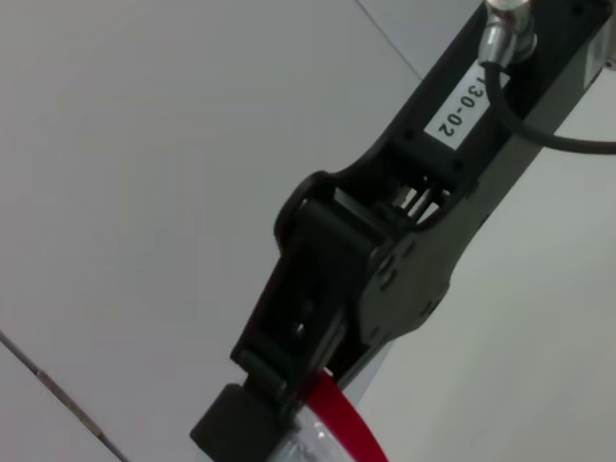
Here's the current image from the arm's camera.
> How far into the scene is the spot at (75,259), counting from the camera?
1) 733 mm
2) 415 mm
2
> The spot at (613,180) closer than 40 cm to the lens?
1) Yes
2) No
2
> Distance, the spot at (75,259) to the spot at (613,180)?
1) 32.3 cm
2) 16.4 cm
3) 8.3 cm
1
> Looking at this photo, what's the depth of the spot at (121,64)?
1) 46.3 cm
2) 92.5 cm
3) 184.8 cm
1
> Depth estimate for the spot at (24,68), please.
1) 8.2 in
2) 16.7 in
2
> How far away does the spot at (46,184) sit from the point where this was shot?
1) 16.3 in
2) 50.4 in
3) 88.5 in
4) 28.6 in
1
